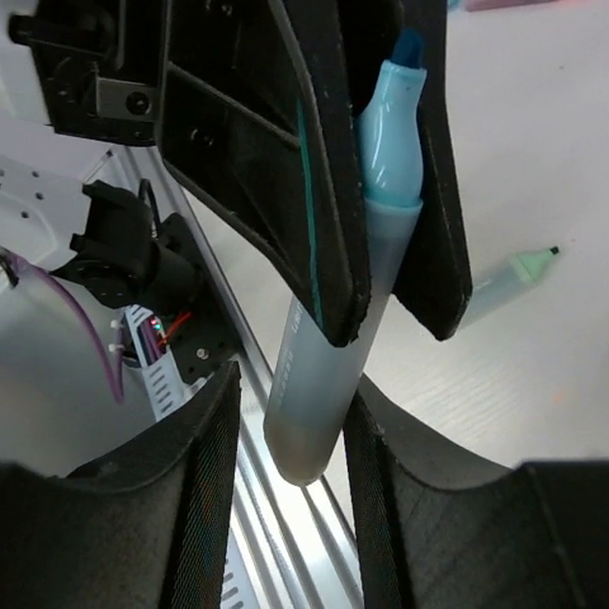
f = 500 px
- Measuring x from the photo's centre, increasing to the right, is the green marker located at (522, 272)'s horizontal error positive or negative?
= positive
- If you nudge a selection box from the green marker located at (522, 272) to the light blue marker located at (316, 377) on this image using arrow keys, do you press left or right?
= left
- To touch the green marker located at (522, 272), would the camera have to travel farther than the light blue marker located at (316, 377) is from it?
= yes
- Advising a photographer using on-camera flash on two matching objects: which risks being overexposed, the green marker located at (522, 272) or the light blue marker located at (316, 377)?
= the light blue marker
